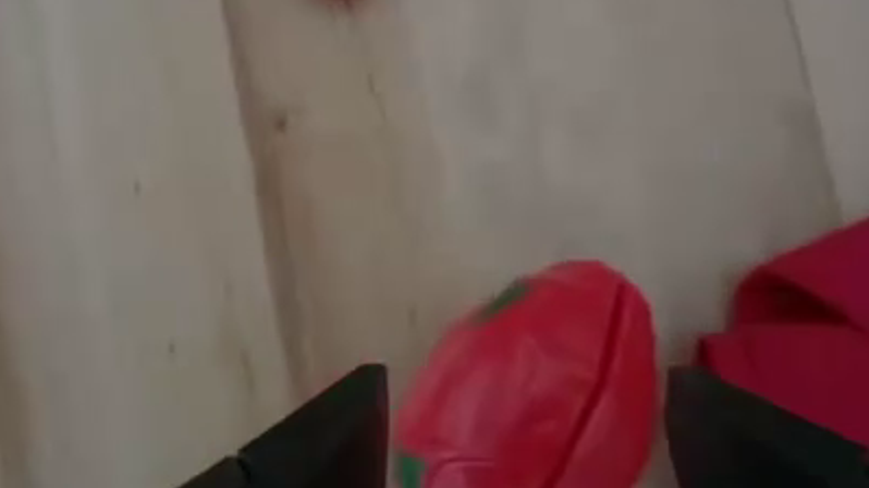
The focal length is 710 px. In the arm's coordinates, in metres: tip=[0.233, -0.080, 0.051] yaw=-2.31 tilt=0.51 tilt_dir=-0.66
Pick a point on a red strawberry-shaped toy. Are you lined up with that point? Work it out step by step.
Red strawberry-shaped toy: at (523, 434)
Spot straight below the gripper: (527, 403)
Gap right in the image ≈ 0.000 m
Gap up in the image ≈ -0.004 m
Image right, in the arm's axes = (cos(yaw), sin(yaw)) = (cos(-2.31), sin(-2.31)) = (-0.674, -0.739)
Image up, in the arm's axes = (-sin(yaw), cos(yaw)) = (0.739, -0.674)
Move = gap right × image right + gap up × image up = 0.000 × (-0.674, -0.739) + (-0.004) × (0.739, -0.674) = (-0.003, 0.003) m
Goal = tip + move = (0.233, -0.080) + (-0.003, 0.003) = (0.230, -0.077) m
Length of the move = √((-0.003)² + 0.003²) = 0.004 m
Lined up (within 0.02 m)? 0.004 < 0.02, so yes
